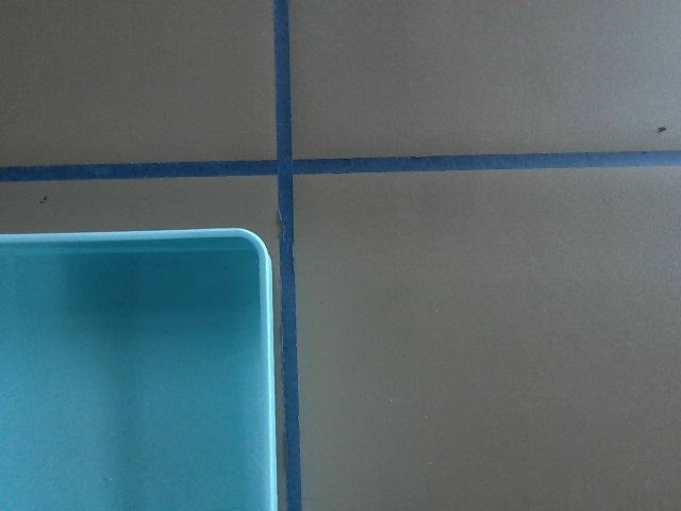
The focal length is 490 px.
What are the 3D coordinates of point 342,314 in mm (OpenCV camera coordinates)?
(0, 42, 339)

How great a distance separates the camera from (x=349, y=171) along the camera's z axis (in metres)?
0.336

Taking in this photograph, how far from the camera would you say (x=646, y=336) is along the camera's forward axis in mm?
347

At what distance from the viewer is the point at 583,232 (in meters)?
0.344

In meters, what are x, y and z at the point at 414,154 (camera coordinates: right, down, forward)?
(0.050, -0.068, 0.338)

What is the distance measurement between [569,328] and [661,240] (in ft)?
0.295

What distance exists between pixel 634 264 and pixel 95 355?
0.376 m

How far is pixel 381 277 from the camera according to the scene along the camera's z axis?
33.9cm

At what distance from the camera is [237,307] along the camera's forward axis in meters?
0.332

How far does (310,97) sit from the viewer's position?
33.4 centimetres

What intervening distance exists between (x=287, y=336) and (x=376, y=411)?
0.080 metres

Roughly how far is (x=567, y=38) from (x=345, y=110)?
0.162 metres

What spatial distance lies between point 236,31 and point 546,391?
1.072ft

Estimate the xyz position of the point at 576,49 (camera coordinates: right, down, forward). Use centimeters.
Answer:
(16.2, -14.2, 34.0)

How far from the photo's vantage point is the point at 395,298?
340mm

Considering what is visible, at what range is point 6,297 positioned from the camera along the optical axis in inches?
12.82

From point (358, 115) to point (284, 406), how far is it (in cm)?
20.5

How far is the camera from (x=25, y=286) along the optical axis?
0.326 meters
